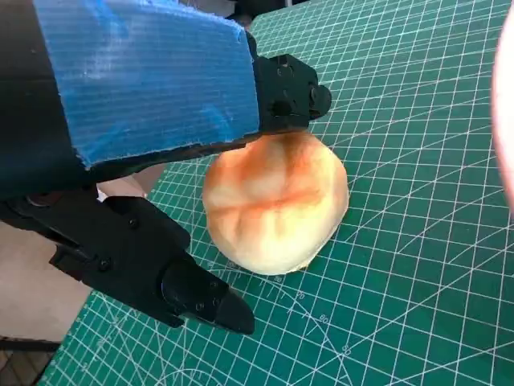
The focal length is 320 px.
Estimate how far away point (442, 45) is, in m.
0.194
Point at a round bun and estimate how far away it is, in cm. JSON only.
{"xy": [275, 203], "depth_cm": 14.0}
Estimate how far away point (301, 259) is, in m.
0.146
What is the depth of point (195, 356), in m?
0.164
